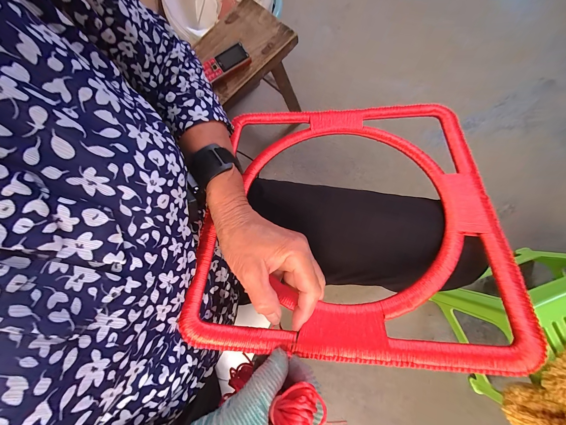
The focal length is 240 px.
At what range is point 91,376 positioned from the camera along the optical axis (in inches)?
5.81

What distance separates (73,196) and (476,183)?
0.38 meters

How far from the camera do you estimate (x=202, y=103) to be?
0.27m

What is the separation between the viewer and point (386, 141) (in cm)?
34.3

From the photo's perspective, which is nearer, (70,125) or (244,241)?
(70,125)

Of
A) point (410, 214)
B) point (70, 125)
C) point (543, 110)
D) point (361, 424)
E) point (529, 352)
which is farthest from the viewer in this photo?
point (543, 110)

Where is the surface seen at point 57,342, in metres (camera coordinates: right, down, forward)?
(-0.126, 0.073, 0.133)

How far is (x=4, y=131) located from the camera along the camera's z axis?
11.5 centimetres

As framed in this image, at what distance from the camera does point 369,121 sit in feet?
1.22

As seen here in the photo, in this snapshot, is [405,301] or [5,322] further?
[405,301]

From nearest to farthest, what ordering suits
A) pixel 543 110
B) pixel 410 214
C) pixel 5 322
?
pixel 5 322, pixel 410 214, pixel 543 110

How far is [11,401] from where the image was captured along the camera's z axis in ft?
0.38

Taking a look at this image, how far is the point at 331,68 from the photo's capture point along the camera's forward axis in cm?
132.4

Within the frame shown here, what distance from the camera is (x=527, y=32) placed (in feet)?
2.78

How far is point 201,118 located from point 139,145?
0.11m

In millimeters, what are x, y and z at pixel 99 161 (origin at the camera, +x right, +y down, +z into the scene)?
(-115, -32, 149)

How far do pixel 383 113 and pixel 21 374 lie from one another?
44.5 cm

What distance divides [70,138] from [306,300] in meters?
0.21

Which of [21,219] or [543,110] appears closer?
[21,219]

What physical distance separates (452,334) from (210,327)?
0.75 meters

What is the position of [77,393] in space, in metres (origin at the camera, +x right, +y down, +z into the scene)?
(-0.122, 0.107, 0.140)

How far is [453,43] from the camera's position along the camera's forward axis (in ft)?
3.16

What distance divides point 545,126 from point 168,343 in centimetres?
116.3
